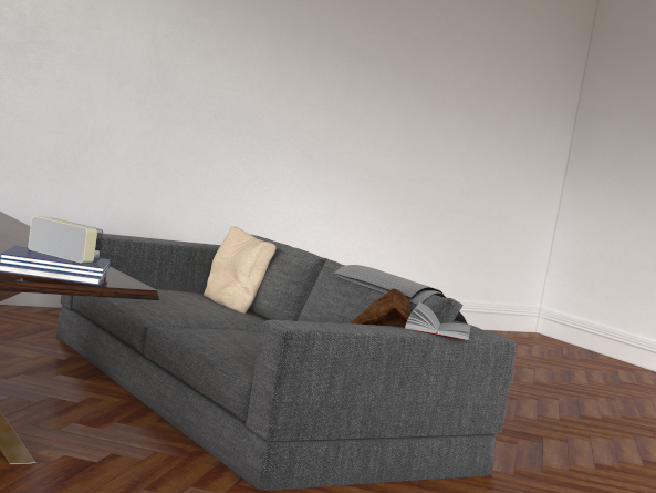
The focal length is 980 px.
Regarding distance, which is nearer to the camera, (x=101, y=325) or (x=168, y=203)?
(x=101, y=325)

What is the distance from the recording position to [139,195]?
23.4 ft

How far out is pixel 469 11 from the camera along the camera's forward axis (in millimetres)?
8408

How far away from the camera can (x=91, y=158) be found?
6899 mm

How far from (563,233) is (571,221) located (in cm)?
15

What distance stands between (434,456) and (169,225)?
11.8ft

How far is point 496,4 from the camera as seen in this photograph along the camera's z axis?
337 inches

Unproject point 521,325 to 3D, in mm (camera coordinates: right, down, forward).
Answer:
(1861, 754, 9317)

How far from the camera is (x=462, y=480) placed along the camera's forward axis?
14.2 feet

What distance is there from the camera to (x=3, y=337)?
5.76m

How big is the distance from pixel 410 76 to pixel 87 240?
5128 millimetres

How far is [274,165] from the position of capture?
7.66m

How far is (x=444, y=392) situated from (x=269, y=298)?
1.58m

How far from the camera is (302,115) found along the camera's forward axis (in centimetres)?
772

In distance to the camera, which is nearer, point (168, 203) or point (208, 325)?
point (208, 325)

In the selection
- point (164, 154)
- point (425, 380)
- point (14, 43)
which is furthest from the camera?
point (164, 154)

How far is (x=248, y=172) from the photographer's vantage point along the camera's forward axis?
7.55m

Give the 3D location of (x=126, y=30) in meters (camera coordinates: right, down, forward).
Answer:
(-1.37, -1.48, 6.89)

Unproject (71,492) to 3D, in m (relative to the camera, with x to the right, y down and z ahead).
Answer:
(-0.91, 0.88, 3.52)

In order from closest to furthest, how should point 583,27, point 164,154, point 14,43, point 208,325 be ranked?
point 208,325 → point 14,43 → point 164,154 → point 583,27

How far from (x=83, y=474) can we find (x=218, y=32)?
427 centimetres

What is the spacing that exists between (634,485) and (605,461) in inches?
14.8

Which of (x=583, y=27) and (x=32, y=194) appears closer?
(x=32, y=194)
